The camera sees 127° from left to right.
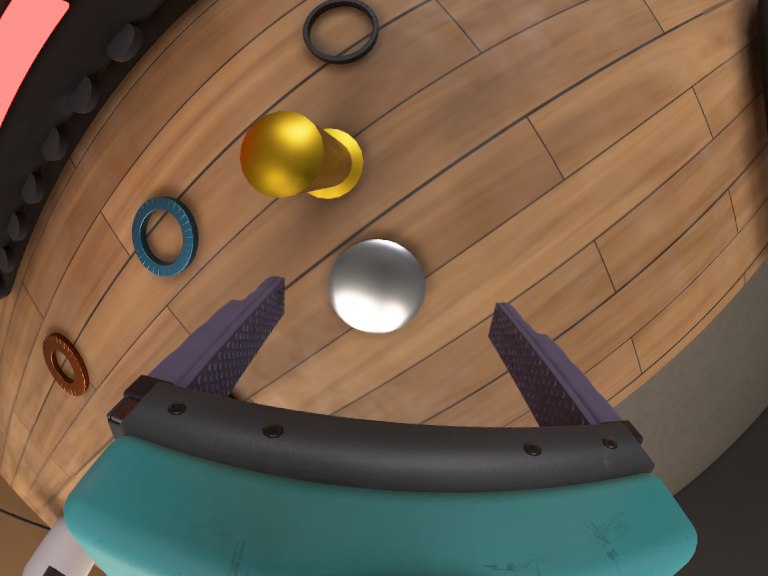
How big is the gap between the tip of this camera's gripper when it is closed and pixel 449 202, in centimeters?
10.0

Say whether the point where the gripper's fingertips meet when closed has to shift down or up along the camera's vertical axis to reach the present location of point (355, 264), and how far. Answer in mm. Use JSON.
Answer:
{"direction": "up", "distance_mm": 30}

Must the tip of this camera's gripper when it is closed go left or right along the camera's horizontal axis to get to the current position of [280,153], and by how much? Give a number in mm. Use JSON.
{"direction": "left", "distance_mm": 43}

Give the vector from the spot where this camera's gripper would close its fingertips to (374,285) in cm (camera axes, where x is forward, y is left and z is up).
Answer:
(5.5, 1.1, 1.4)

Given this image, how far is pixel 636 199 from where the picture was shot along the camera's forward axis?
0.246 metres

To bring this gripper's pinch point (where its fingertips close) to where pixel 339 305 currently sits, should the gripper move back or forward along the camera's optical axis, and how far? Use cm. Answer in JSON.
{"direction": "forward", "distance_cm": 6.1}

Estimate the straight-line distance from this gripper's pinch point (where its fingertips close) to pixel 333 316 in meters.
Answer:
0.088

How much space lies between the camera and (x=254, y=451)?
0.198 ft

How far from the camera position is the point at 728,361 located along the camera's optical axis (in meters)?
1.195

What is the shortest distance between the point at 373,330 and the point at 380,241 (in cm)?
7.2

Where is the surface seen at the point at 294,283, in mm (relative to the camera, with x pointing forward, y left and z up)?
(274, 72, 4)

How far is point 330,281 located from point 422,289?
0.071 m

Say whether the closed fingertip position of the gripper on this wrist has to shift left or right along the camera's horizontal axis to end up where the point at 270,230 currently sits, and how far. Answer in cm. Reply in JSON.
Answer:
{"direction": "left", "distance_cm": 9.3}

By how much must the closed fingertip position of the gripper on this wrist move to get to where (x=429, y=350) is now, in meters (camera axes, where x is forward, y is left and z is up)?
(0.084, -0.036, -0.041)

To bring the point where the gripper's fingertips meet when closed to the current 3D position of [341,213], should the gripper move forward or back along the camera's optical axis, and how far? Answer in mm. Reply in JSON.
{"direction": "forward", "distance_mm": 48}

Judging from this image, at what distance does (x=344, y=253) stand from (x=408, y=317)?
0.071m

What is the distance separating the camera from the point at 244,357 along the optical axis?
14.3cm

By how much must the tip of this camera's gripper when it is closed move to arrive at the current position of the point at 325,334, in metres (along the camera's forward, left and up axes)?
(0.080, 0.053, -0.027)

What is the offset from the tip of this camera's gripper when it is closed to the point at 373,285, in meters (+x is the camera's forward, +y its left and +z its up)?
(0.055, 0.011, 0.014)

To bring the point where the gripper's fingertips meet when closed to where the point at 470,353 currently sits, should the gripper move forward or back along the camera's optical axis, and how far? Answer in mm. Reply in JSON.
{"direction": "forward", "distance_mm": 85}
